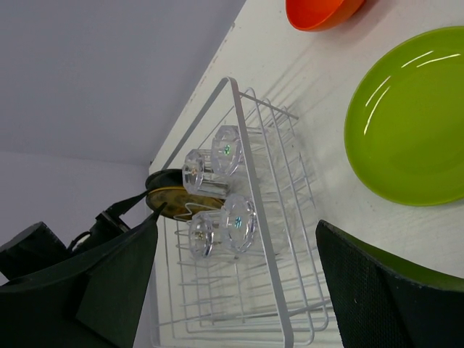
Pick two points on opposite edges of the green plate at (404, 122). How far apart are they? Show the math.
Actual size ≈ 14.7 cm
Edge pixels: (404, 43), (404, 203)
Size in pixels = 203 - 43 = 160 px
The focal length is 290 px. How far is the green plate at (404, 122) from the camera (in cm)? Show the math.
Distance from the camera = focal length × actual size / size in pixels = 290 × 14.7 / 160 = 26.6 cm
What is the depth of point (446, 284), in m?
0.063
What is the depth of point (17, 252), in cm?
35.9
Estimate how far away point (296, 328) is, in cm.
36.4
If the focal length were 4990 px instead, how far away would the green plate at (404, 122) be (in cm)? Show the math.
Distance from the camera = focal length × actual size / size in pixels = 4990 × 14.7 / 160 = 458.5 cm
